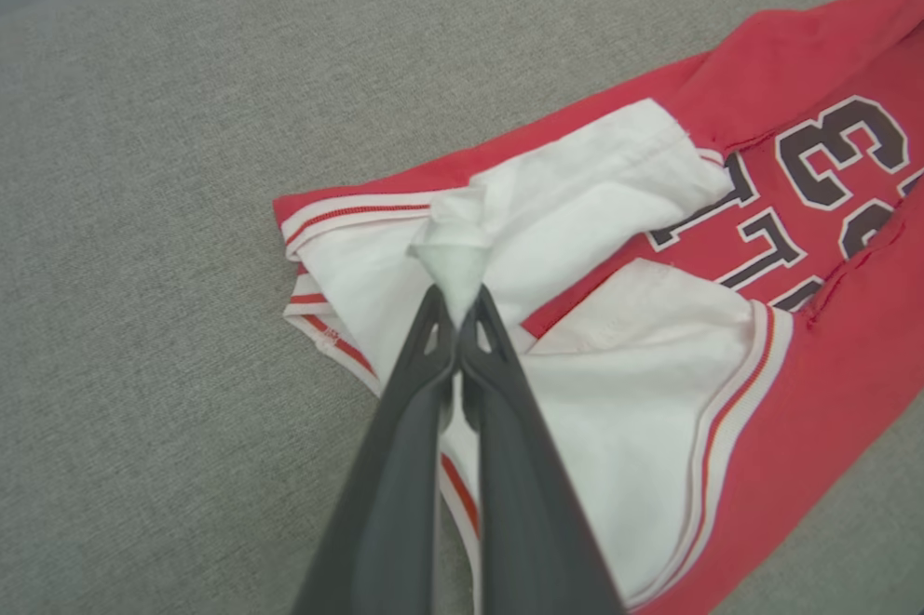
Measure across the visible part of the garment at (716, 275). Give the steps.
Physical span ≈ 20.0 cm
Endpoints: (639, 76), (807, 510)
Span in the image = √((807 - 639)² + (510 - 76)²) = 465 px
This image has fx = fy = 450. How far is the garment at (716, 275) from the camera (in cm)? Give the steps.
Depth = focal length · physical span / span in the image = 450 · 20.0 / 465 = 19.4 cm
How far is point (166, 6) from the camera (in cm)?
23.6
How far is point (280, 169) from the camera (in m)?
0.20
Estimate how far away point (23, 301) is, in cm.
17.5
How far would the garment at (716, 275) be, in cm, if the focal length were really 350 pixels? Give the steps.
Depth = focal length · physical span / span in the image = 350 · 20.0 / 465 = 15.1 cm
